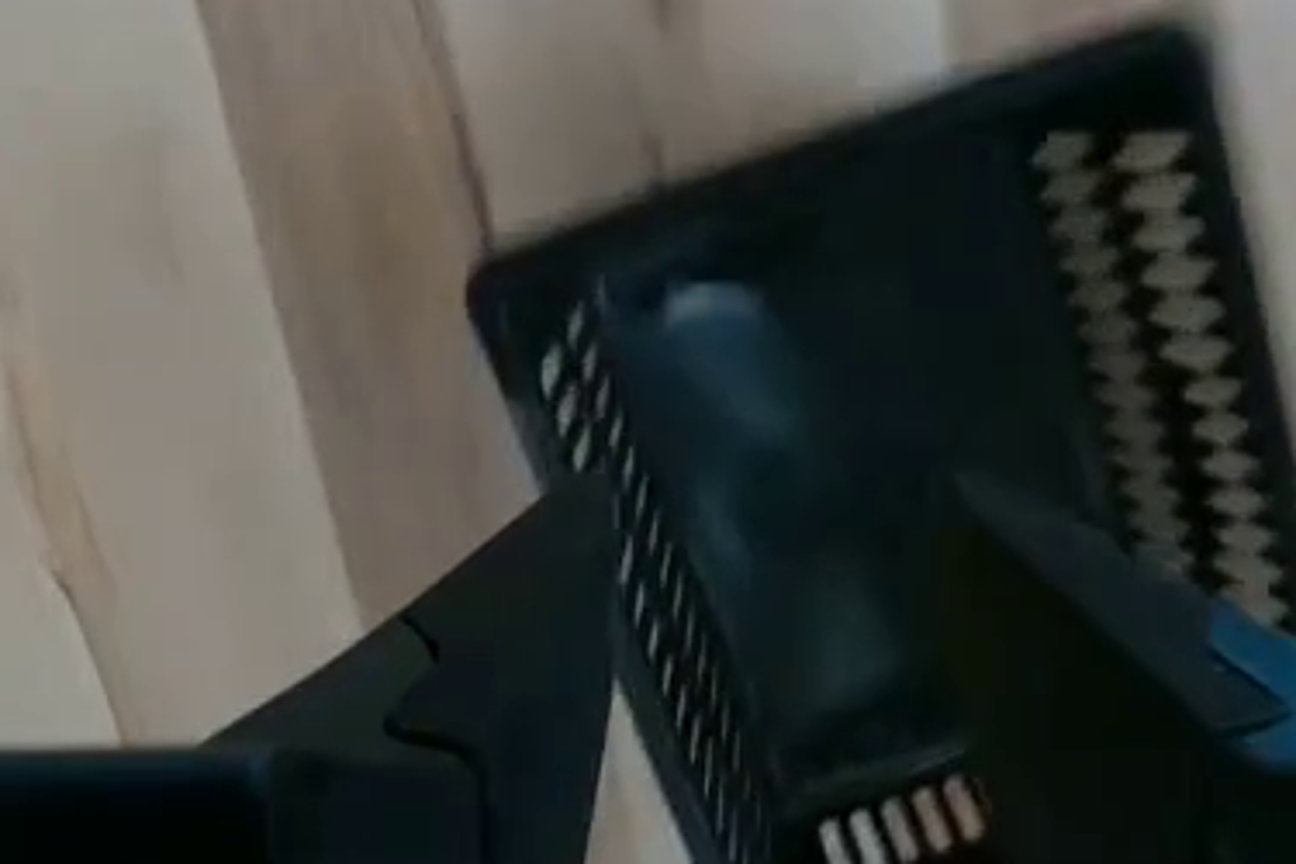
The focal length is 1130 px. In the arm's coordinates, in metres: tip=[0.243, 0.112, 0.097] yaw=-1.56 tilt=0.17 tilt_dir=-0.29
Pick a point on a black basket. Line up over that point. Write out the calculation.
Black basket: at (938, 357)
Where the gripper would land: (707, 310)
Gap right in the image ≈ 0.047 m
Gap up in the image ≈ -0.011 m
Image right, in the arm's axes = (cos(yaw), sin(yaw)) = (cos(-1.56), sin(-1.56)) = (0.011, -1.000)
Image up, in the arm's axes = (-sin(yaw), cos(yaw)) = (1.000, 0.011)
Move = gap right × image right + gap up × image up = 0.047 × (0.011, -1.000) + (-0.011) × (1.000, 0.011) = (-0.010, -0.047) m
New position = tip + move = (0.243, 0.112) + (-0.010, -0.047) = (0.233, 0.065) m
Length of the move = √((-0.010)² + (-0.047)²) = 0.048 m
Already lined up (within 0.02 m)? 0.048 ≥ 0.02, so no
